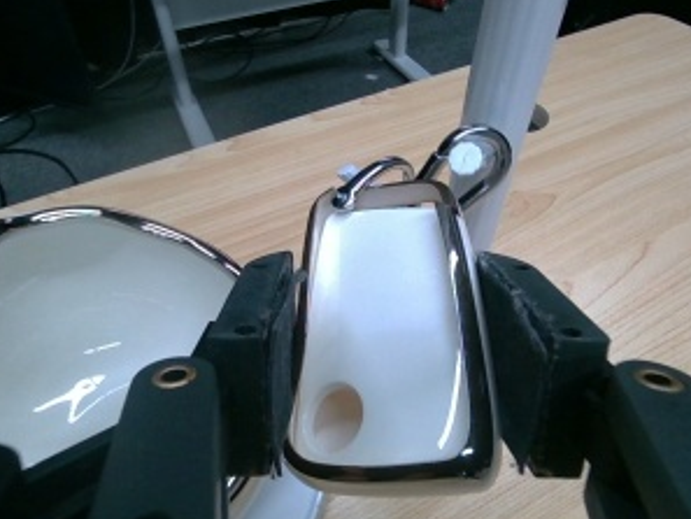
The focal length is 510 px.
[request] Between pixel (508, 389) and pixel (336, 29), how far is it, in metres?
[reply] 2.18
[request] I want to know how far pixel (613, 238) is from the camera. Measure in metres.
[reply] 0.32
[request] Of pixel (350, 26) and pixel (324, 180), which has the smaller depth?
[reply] pixel (324, 180)
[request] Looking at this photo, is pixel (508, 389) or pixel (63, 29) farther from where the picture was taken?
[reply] pixel (63, 29)
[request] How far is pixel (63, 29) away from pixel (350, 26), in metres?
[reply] 1.08
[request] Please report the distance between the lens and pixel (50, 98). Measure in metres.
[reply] 1.59
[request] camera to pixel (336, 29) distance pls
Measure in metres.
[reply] 2.04
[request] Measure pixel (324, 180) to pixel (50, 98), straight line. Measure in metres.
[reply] 1.61
